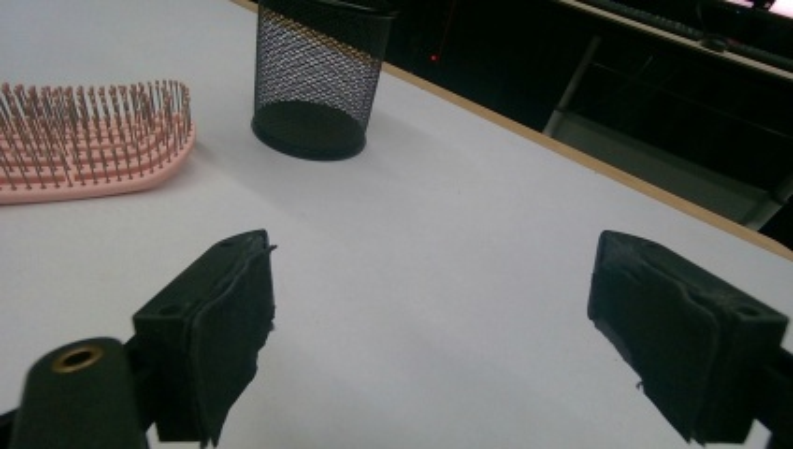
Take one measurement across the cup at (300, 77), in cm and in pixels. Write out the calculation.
True span ≈ 7.7 cm
Opposite edges: (256, 75), (377, 82)
Span in the image = √((377 - 256)² + (82 - 75)²) = 121 px
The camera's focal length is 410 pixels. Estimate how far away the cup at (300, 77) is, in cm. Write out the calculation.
Depth = focal length × true span / span in the image = 410 × 7.7 / 121 = 26.1 cm
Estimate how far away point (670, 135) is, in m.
1.495
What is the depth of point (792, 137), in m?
1.286
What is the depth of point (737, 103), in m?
1.363
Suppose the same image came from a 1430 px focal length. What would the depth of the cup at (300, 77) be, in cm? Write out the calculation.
Depth = focal length × true span / span in the image = 1430 × 7.7 / 121 = 91.0 cm
